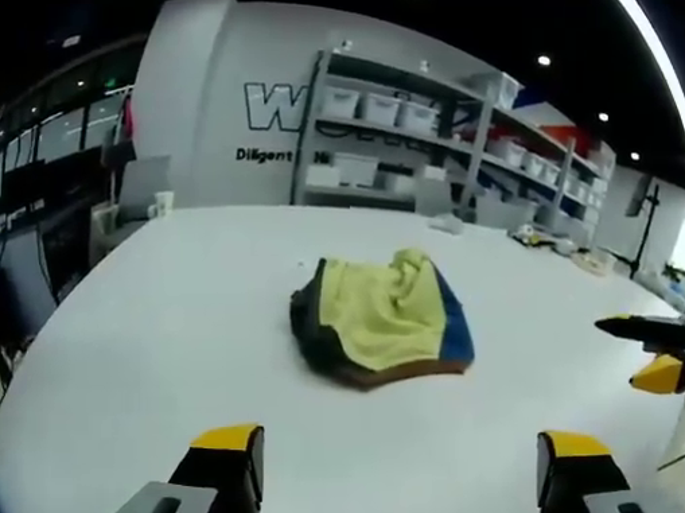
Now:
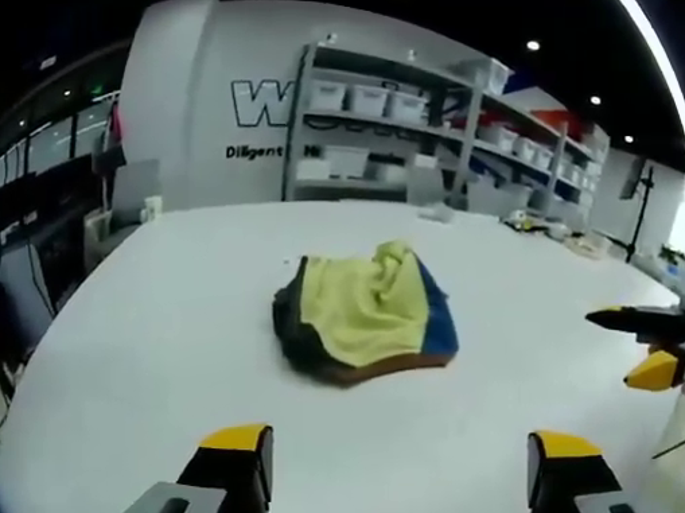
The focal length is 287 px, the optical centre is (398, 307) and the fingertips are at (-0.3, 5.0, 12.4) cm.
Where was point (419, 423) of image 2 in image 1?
[437, 428]
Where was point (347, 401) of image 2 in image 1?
[365, 404]
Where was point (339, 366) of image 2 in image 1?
[356, 369]
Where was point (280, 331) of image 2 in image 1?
[298, 332]
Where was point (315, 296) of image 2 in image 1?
[334, 299]
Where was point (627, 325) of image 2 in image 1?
[635, 333]
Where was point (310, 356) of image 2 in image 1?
[328, 358]
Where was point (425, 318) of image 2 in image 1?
[443, 325]
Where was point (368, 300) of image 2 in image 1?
[386, 306]
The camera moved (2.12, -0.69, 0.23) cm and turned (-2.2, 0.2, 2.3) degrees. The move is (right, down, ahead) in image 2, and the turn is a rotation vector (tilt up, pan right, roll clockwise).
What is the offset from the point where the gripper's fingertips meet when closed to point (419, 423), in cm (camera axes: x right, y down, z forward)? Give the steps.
In image 1: (437, 428)
Lens distortion: too large to triangulate
Estimated depth ≈ 25.6 cm
Right of the camera ≈ 2.0 cm
Down from the camera ≈ 11.0 cm
Offset = (right, down, depth) − fingertips = (2.0, 11.0, 25.6) − (-0.3, 5.0, 12.4) = (2.3, 6.0, 13.2) cm
If I closed now, would that point be between the fingertips? no
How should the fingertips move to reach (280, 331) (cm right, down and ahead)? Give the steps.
In image 1: (298, 332)
Lens distortion: too large to triangulate
Estimated depth ≈ 31.1 cm
Right of the camera ≈ -13.6 cm
Down from the camera ≈ 2.8 cm
Offset = (right, down, depth) − fingertips = (-13.6, 2.8, 31.1) − (-0.3, 5.0, 12.4) = (-13.3, -2.2, 18.7) cm
If I closed now, would that point be between the fingertips? no
